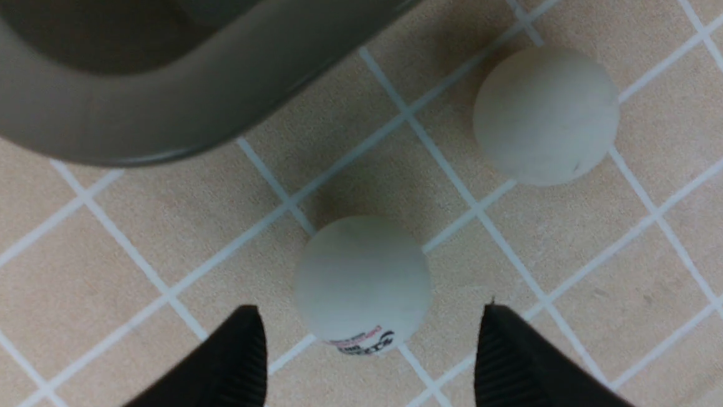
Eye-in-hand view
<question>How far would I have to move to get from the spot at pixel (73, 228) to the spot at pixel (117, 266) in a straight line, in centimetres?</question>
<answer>About 1.7 centimetres</answer>
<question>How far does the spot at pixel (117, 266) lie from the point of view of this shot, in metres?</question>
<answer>About 0.169 metres</answer>
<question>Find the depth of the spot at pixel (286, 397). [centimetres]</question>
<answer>About 17.7 centimetres</answer>
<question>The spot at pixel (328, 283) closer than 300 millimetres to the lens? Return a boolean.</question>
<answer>True</answer>
